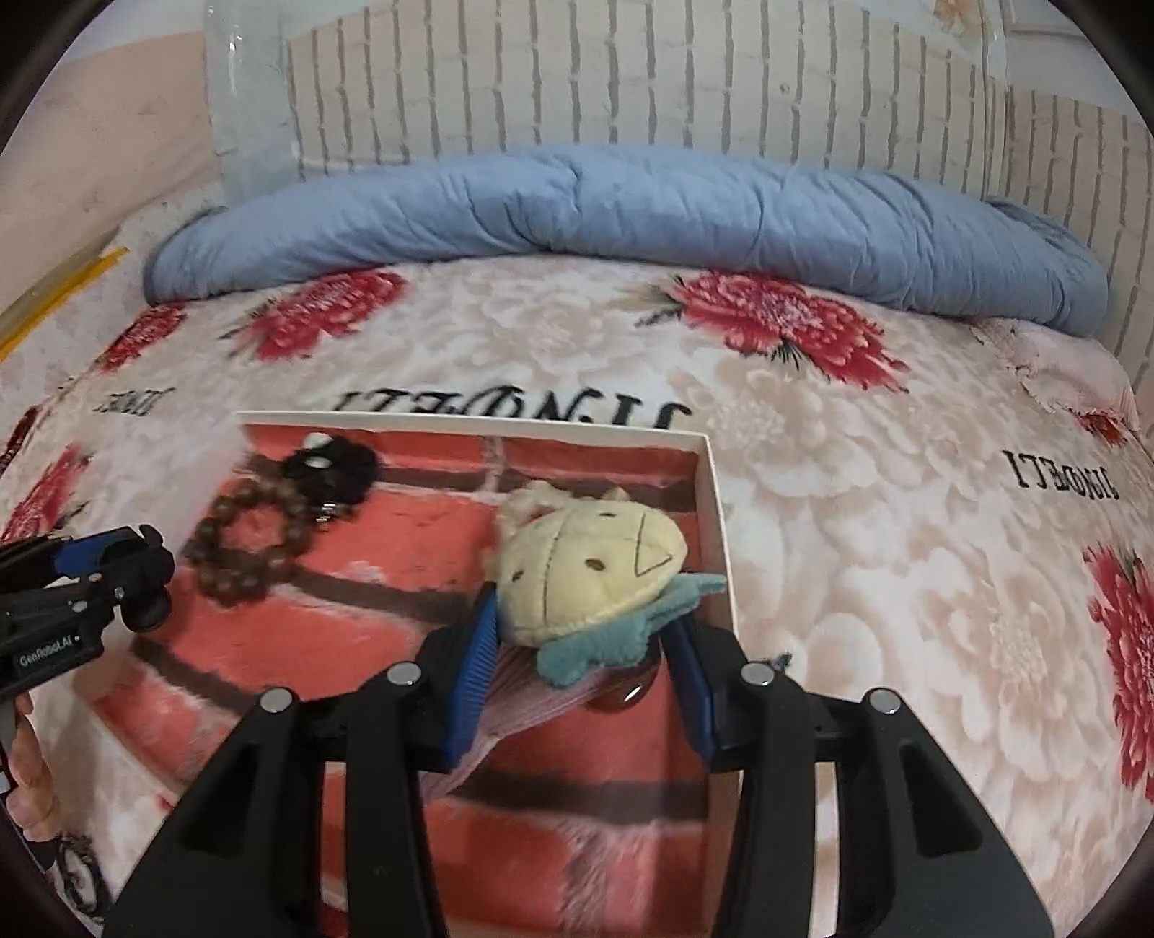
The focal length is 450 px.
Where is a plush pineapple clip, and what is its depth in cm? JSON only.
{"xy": [591, 578], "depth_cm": 10.2}
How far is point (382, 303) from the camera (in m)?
0.474
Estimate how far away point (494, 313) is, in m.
0.425
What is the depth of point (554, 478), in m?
0.252
